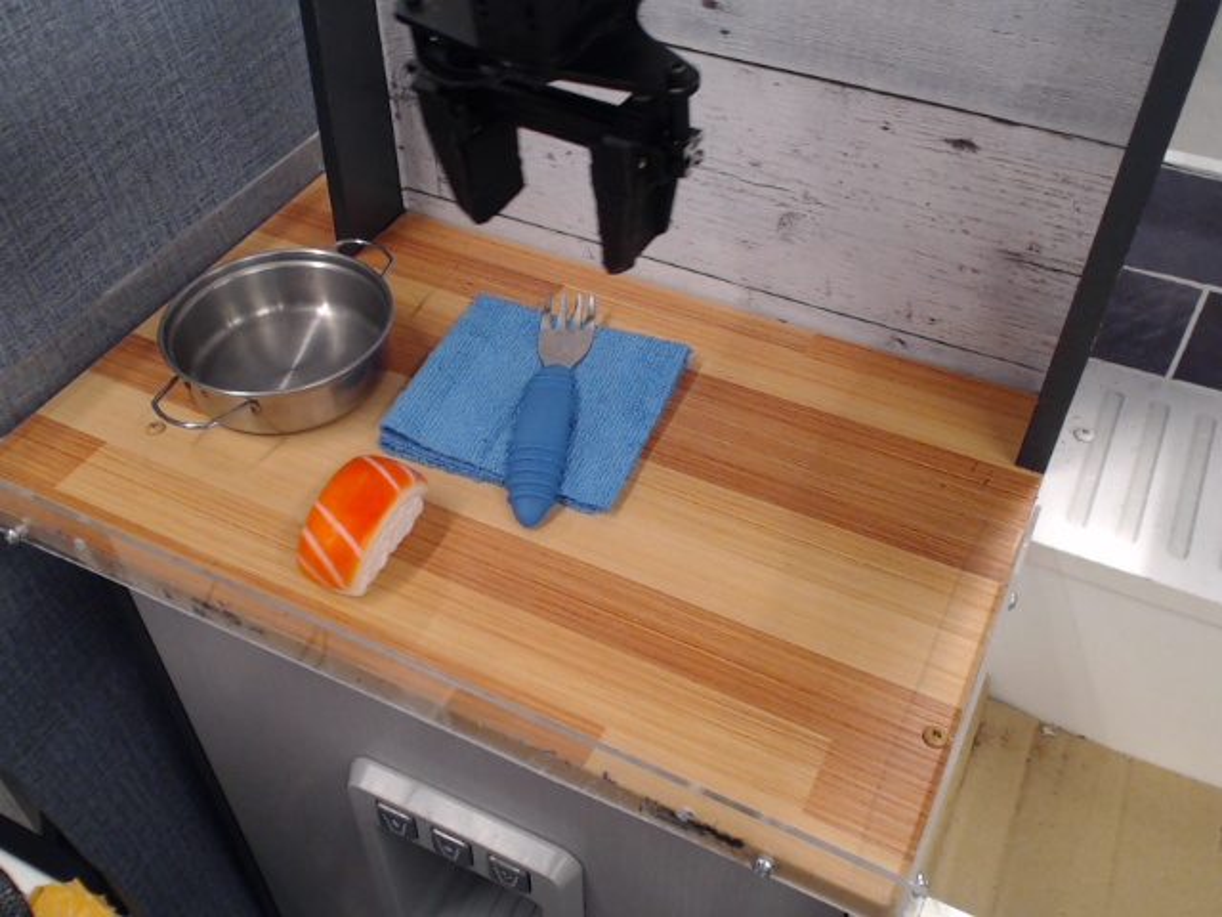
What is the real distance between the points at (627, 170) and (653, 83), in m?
0.026
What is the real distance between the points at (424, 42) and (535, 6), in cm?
6.2
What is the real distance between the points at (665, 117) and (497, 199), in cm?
8.8
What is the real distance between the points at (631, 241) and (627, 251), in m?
0.004
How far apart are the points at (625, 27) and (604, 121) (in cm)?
2.7
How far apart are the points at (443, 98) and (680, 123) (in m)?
0.076
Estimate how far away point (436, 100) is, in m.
0.350
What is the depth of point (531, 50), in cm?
31.8
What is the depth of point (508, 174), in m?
0.388
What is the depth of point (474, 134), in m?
0.365
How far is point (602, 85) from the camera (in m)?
0.315
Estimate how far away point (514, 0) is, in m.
0.309
